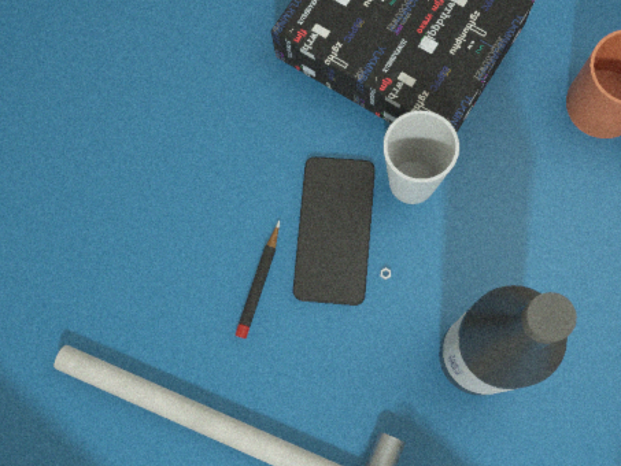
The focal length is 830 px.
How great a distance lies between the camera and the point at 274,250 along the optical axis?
822 millimetres

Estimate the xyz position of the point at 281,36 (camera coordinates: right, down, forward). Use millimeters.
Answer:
(-28, -193, 815)

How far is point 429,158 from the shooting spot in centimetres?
81.7

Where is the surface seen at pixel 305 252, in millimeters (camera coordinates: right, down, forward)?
(-5, 20, 820)

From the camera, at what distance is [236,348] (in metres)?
0.811

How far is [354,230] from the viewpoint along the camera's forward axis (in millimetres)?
823

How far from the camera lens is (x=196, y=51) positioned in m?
0.883

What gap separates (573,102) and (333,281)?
29.7 centimetres

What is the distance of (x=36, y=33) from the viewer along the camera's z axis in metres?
0.897

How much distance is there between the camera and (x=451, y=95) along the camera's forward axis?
792 millimetres

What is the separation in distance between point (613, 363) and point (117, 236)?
50.2cm

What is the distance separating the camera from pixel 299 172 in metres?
0.848

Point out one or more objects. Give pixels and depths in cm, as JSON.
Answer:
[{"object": "bottle", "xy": [507, 340], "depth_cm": 56.8}, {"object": "marker", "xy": [258, 285], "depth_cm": 81.2}, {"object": "cup", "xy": [418, 154], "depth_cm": 82.1}]

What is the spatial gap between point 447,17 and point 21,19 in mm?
456

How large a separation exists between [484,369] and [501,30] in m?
0.360
